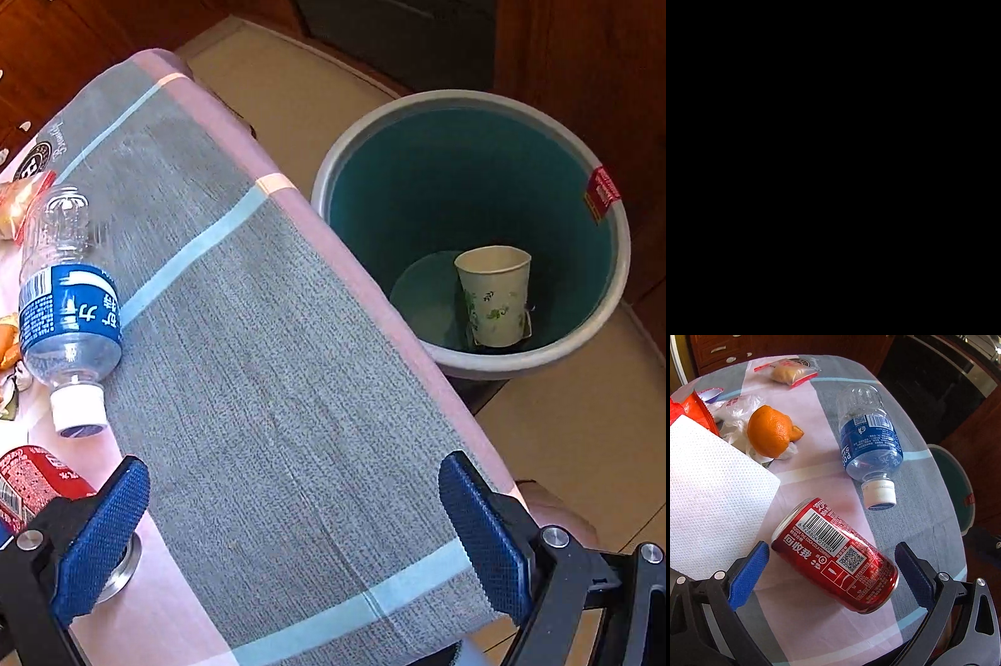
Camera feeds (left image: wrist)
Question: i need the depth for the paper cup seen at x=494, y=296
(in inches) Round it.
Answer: Depth: 12 inches.

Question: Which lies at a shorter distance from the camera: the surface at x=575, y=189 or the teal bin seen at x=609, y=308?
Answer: the teal bin seen at x=609, y=308

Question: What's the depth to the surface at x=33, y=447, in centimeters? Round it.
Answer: Depth: 16 centimeters.

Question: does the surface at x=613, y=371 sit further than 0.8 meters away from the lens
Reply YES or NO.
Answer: NO

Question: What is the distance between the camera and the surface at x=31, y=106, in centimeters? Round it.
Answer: 81 centimeters.

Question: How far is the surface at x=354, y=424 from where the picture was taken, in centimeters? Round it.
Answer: Its depth is about 16 centimeters.

